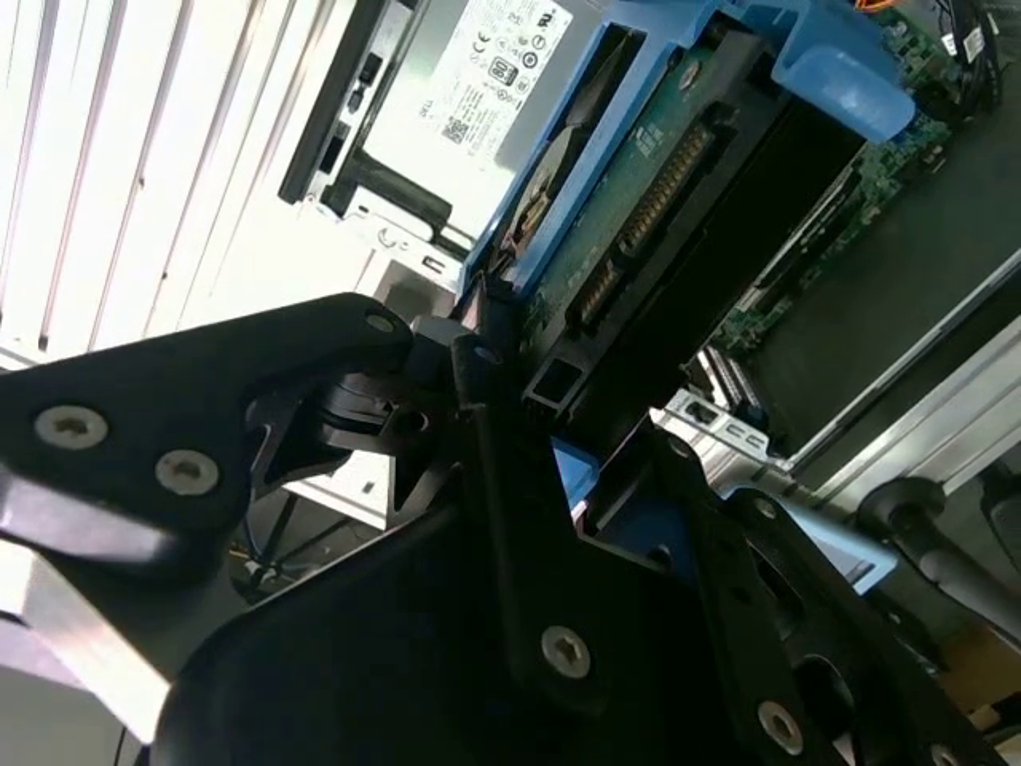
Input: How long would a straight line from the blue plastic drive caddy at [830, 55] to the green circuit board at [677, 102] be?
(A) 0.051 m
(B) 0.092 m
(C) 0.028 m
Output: C
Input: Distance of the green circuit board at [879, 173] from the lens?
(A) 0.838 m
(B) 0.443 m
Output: B
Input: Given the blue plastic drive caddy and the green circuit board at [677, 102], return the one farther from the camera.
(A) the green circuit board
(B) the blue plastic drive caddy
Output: A
